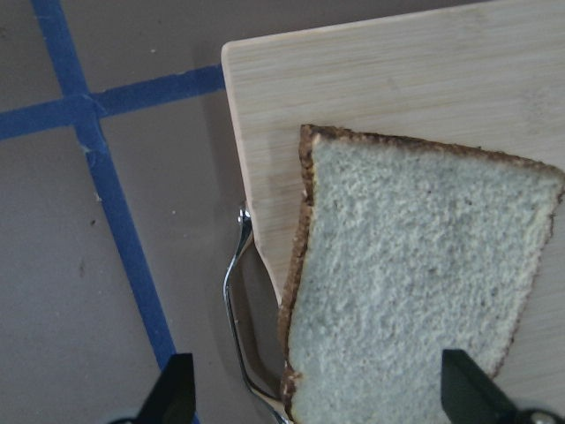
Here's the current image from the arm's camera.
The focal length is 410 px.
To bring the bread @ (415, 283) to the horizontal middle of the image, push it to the left.
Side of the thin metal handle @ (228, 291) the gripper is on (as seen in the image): right
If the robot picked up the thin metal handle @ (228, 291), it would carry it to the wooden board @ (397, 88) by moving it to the right in the frame.
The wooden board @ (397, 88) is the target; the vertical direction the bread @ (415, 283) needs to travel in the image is up.
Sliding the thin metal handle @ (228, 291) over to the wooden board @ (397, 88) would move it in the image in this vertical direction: up.
